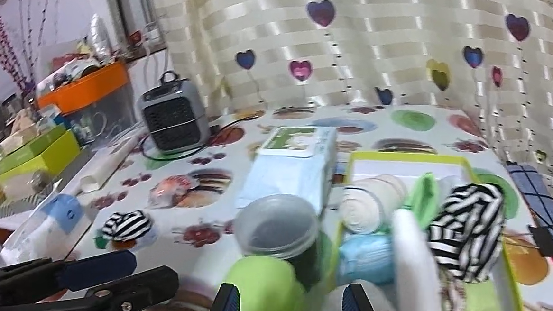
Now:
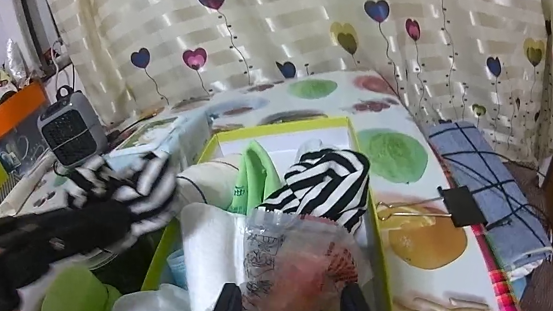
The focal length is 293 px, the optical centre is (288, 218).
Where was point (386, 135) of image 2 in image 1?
[486, 176]
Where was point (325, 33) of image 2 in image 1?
[421, 68]
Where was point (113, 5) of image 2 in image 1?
[222, 2]
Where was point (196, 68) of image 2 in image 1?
[300, 79]
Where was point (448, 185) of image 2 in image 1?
[534, 224]
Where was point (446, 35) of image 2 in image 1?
[522, 85]
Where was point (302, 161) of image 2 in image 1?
[455, 194]
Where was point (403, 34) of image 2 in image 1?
[490, 80]
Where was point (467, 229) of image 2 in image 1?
[548, 259]
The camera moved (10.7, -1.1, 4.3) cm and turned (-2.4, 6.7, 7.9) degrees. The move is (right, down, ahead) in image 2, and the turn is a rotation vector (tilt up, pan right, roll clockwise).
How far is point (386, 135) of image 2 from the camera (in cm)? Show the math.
Match in image 1: (486, 176)
Lens distortion: too large to triangulate
Estimated depth ≈ 31.5 cm
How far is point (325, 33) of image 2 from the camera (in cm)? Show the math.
Match in image 1: (421, 68)
Lens distortion: too large to triangulate
Estimated depth ≈ 50.8 cm
